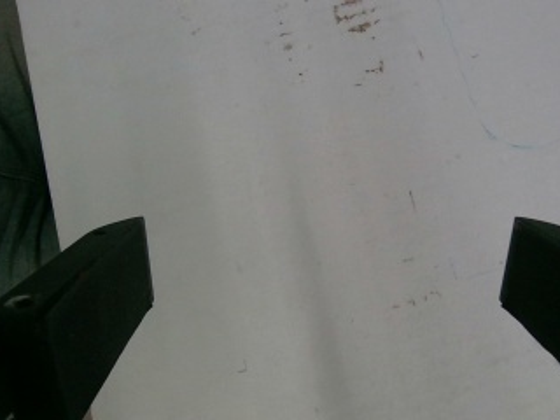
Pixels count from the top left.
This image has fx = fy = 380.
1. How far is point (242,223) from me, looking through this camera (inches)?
10.0
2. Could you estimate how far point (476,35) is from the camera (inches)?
10.6
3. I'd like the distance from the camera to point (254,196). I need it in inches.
10.1
